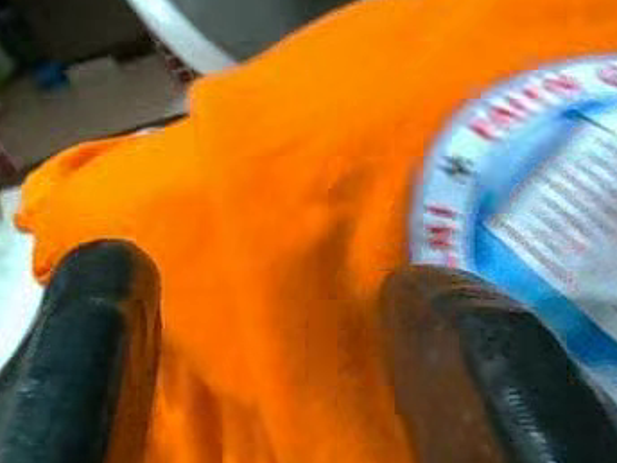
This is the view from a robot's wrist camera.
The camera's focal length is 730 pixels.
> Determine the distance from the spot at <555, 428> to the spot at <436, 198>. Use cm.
~8.4 cm
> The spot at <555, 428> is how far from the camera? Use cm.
~6.4 cm
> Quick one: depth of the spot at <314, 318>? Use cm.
~13.8 cm
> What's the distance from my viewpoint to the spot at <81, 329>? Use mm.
~69 mm
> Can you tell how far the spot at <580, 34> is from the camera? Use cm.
~17.6 cm
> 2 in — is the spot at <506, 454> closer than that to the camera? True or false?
false
